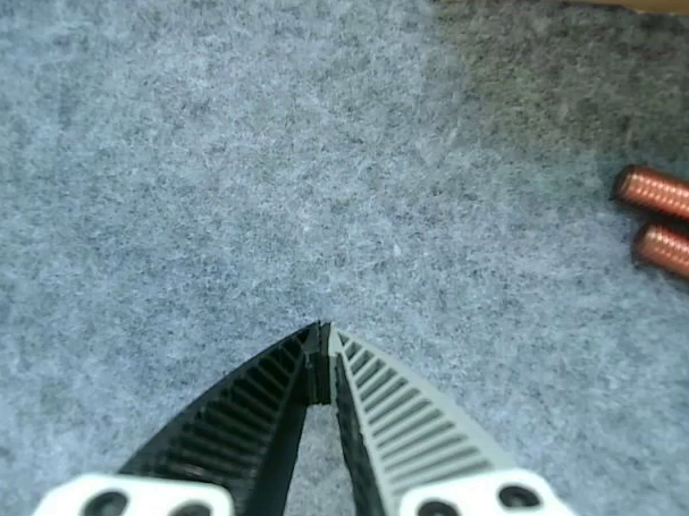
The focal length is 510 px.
* **depth at the point at (38, 124):** 13.3 cm
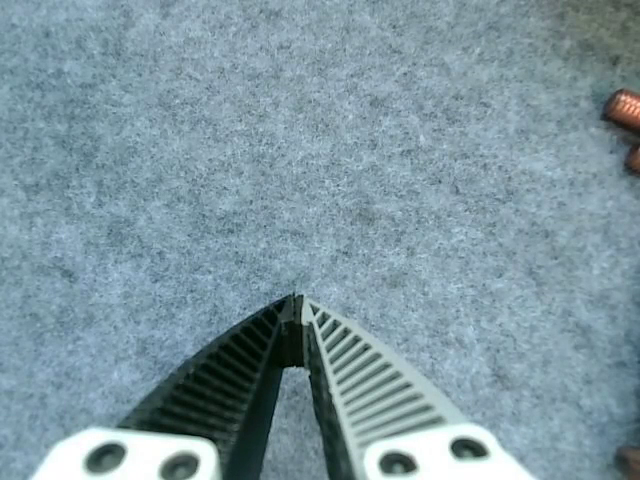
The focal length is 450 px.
* **depth at the point at (279, 48):** 14.2 cm
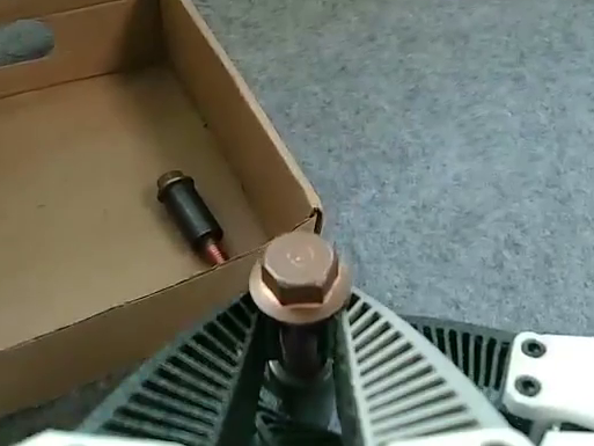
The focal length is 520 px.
* **depth at the point at (418, 229):** 29.3 cm
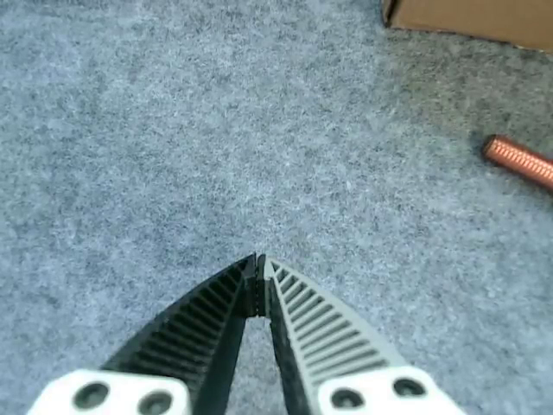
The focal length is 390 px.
* **depth at the point at (236, 298):** 10.8 cm
